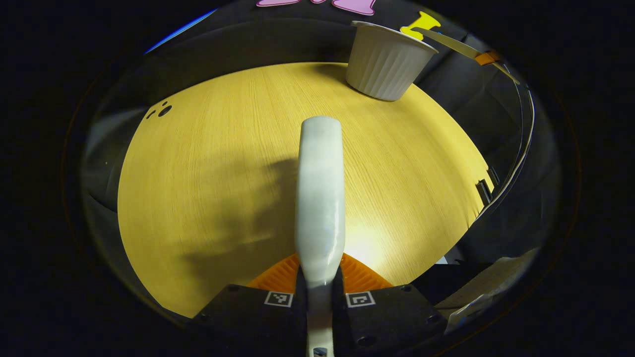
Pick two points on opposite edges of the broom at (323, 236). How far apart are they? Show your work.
Real size ≈ 3.3 cm
Edges: (295, 236), (345, 236)
Size in pixels = 345 - 295 = 50 px
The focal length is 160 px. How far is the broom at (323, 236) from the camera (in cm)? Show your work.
Distance from the camera = focal length × real size / size in pixels = 160 × 3.3 / 50 = 10.6 cm
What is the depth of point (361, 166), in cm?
25.2
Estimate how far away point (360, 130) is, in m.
0.286
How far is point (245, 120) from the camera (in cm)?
26.1
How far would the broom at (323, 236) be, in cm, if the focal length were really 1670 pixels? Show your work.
Distance from the camera = focal length × real size / size in pixels = 1670 × 3.3 / 50 = 110.2 cm
